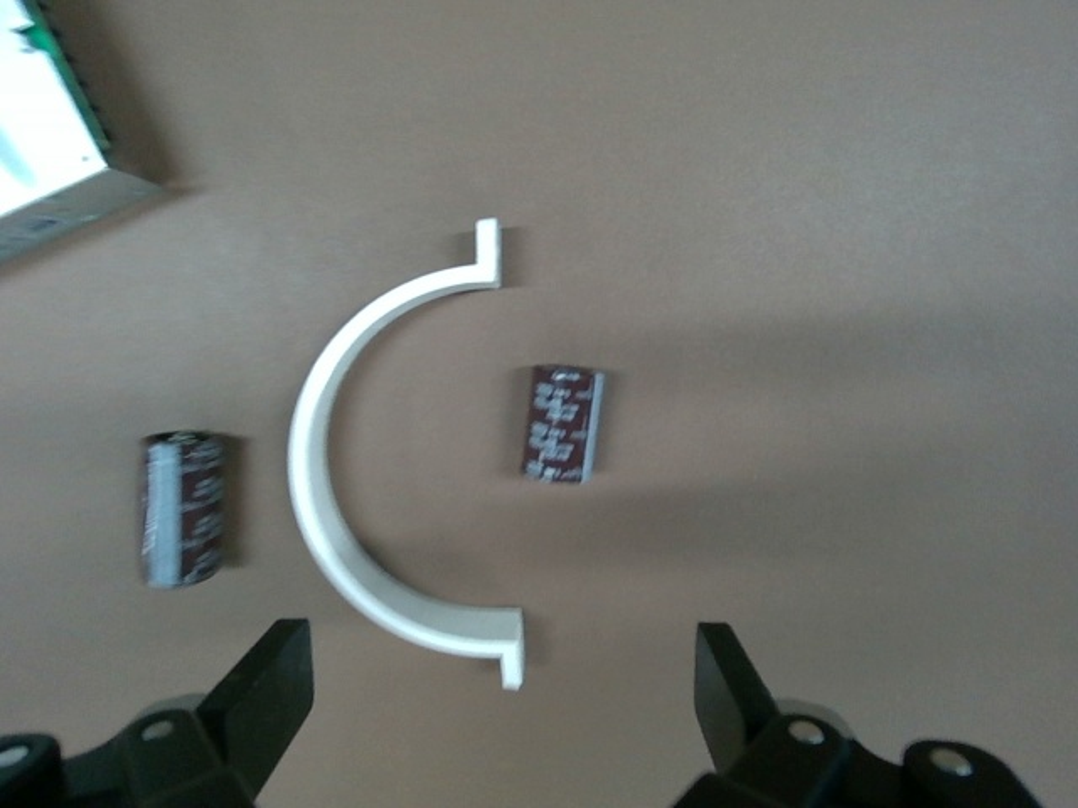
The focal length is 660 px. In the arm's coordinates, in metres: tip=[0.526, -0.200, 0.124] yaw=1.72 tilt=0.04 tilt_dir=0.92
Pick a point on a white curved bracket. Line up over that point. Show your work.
White curved bracket: at (432, 623)
Where the gripper would land: (513, 513)
Error right in the picture ≈ -0.037 m
Error up in the picture ≈ -0.044 m
Picture right, in the arm's axes = (cos(yaw), sin(yaw)) = (cos(1.72), sin(1.72)) = (-0.149, 0.989)
Picture up, in the arm's axes = (-sin(yaw), cos(yaw)) = (-0.989, -0.149)
Move = error right * picture right + error up * picture up = -0.037 * (-0.149, 0.989) + (-0.044) * (-0.989, -0.149) = (0.049, -0.030) m
Goal = tip + move = (0.526, -0.200) + (0.049, -0.030) = (0.575, -0.230) m
Length of the move = sqrt(0.049^2 + (-0.030)^2) = 0.057 m
Already lined up (within 0.02 m)? 0.057 >= 0.02, so no
